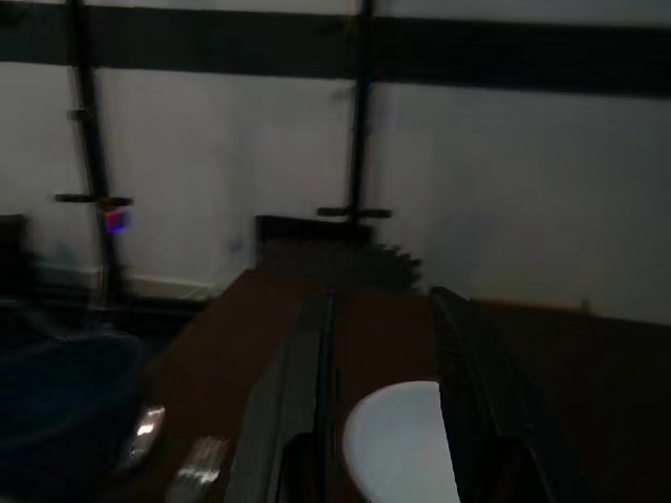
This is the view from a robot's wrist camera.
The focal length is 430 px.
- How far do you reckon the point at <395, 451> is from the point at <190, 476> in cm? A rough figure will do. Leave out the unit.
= 17
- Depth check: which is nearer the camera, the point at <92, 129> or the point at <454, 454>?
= point at <454, 454>
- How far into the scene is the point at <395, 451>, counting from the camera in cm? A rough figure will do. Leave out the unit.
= 36
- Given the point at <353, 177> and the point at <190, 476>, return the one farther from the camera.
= point at <353, 177>
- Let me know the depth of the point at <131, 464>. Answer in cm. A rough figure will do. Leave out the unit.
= 35
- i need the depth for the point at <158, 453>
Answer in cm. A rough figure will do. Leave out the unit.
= 37
